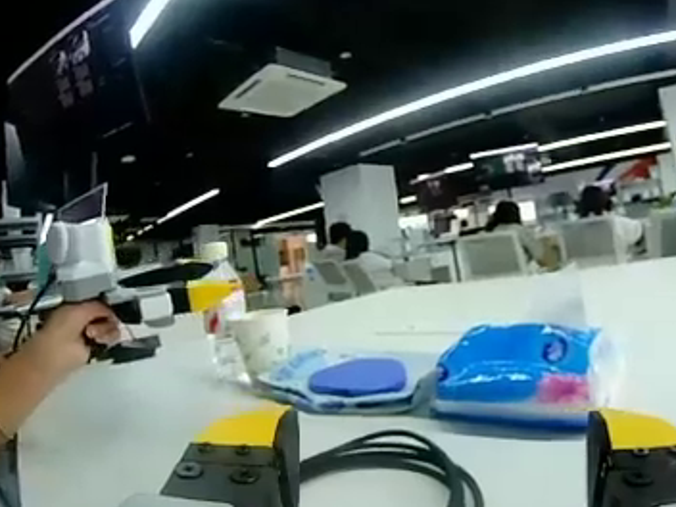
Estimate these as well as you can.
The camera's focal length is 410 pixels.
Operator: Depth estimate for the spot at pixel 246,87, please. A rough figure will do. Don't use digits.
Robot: three hundred ninety-four centimetres
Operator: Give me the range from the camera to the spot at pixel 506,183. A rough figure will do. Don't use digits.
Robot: four hundred forty-eight centimetres
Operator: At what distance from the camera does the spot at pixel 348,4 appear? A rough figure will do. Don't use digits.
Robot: three hundred six centimetres
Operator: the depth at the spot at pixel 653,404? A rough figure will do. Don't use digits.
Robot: twenty centimetres
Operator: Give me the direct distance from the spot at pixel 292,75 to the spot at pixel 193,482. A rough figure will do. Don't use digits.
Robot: four hundred eighteen centimetres
